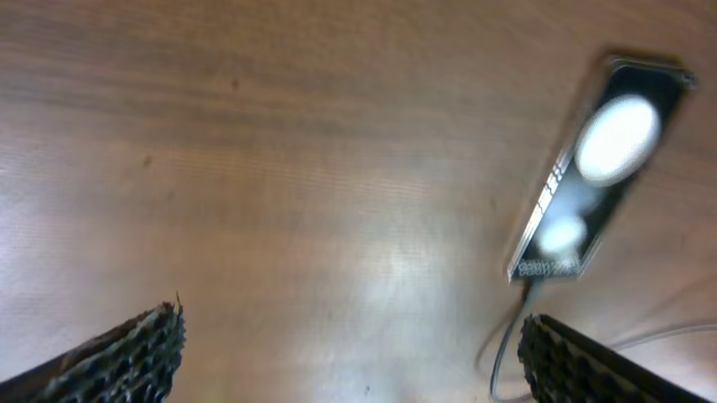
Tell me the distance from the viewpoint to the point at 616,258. 12.1 inches or so.
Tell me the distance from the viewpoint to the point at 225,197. 7.6 inches or so.
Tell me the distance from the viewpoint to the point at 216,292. 8.7 inches or so.
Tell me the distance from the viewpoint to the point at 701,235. 12.7 inches or so.
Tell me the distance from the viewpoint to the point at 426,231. 9.4 inches or so.
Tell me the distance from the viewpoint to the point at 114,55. 5.8 inches or so.
